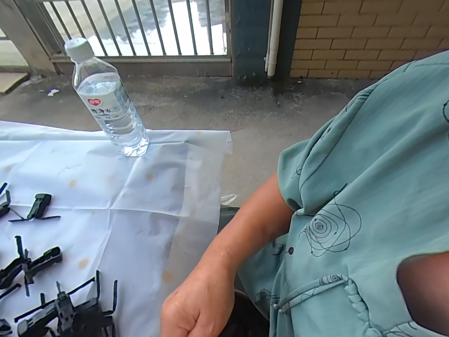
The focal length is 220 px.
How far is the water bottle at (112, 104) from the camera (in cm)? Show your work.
Edge pixels: (69, 40), (145, 153)
Real span ≈ 23.8 cm
Span in pixels = √((145 - 69)² + (153 - 40)²) = 136 px
Distance from the camera = focal length · real span / span in pixels = 220 · 23.8 / 136 = 38.5 cm
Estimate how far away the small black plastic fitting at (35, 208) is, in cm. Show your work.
Edge pixels: (8, 220), (60, 216)
Real span ≈ 9.1 cm
Span in pixels = √((60 - 8)² + (220 - 216)²) = 52 px
Distance from the camera = focal length · real span / span in pixels = 220 · 9.1 / 52 = 38.5 cm
